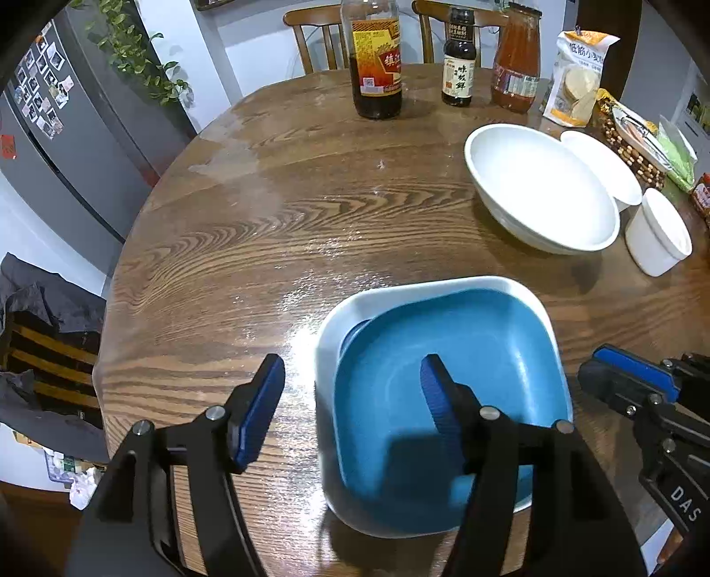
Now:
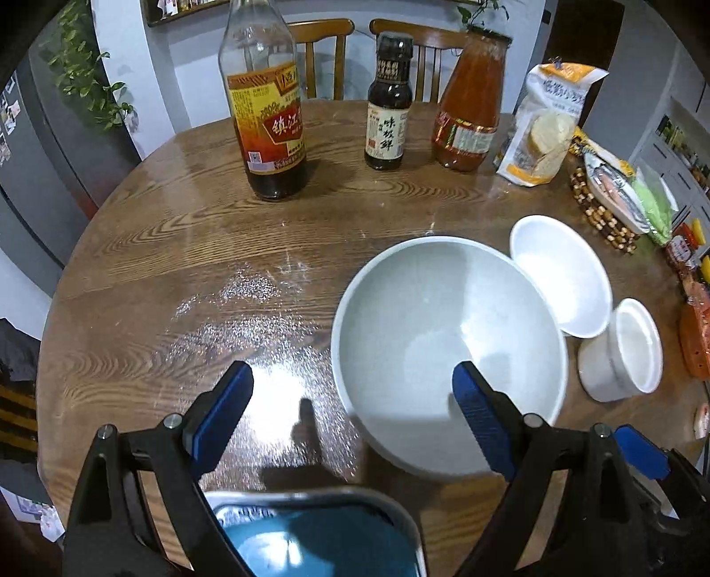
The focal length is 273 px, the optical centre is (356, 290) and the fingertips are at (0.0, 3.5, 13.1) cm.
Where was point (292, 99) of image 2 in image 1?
[397, 44]
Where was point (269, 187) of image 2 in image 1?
[373, 109]
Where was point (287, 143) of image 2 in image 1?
[393, 74]
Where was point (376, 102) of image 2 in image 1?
[451, 54]
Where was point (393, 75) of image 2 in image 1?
[462, 35]
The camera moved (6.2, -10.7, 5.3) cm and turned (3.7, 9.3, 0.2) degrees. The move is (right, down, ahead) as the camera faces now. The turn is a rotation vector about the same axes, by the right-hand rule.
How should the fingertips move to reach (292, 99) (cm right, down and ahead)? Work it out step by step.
Match in image 1: (397, 44)
Lens distortion: too large to triangulate
Depth ~ 17.8 cm
Right of the camera ~ -5.2 cm
Down from the camera ~ -15.6 cm
From the fingertips = (right, down, depth) - fingertips = (-5.2, -15.6, 17.8) - (0.0, 3.5, 13.1) = (-5.2, -19.1, 4.7) cm
If I closed now, would that point be between the fingertips? no
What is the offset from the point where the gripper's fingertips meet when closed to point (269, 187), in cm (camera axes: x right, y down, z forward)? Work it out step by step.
Match in image 1: (373, 109)
Lens distortion: too large to triangulate
Depth ~ 24.4 cm
Right of the camera ~ -8.5 cm
Down from the camera ~ -10.1 cm
From the fingertips = (right, down, depth) - fingertips = (-8.5, -10.1, 24.4) - (0.0, 3.5, 13.1) = (-8.5, -13.6, 11.3) cm
If I closed now, would that point be between the fingertips? no
